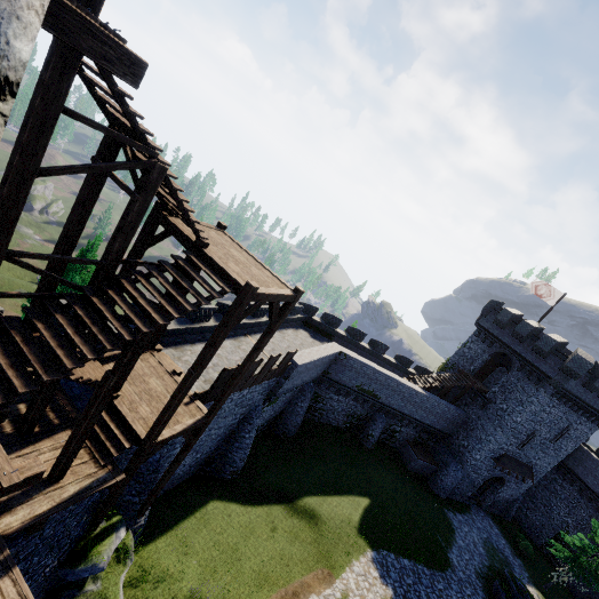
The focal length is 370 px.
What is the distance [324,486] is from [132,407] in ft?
61.8

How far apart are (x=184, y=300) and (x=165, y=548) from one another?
1436 cm

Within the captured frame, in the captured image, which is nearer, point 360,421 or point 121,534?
point 121,534

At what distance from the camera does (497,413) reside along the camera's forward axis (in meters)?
34.0

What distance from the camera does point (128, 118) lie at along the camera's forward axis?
638cm

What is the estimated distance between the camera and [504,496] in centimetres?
3766

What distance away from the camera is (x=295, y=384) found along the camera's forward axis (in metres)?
24.6

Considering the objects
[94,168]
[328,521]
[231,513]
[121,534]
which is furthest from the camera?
[328,521]

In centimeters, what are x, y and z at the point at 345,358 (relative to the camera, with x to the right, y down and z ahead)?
(361, 479, 2945)

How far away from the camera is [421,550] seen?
24.9m

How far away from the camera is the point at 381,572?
21.0m

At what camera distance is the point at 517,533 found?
37040 mm

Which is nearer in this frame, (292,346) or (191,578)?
(191,578)

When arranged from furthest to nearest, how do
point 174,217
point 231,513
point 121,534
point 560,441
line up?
point 560,441 → point 231,513 → point 121,534 → point 174,217

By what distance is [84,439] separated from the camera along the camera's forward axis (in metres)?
8.48

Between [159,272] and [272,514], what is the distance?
748 inches

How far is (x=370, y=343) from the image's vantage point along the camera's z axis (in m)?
36.0

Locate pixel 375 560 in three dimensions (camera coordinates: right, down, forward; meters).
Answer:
(4.48, 15.64, 21.50)

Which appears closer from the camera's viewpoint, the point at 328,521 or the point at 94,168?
the point at 94,168

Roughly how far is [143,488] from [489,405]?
31.8 meters

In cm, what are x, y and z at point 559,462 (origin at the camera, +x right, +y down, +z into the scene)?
(2785, 1766, 4042)

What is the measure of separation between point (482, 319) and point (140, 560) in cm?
3691

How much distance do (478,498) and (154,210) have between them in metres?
41.9
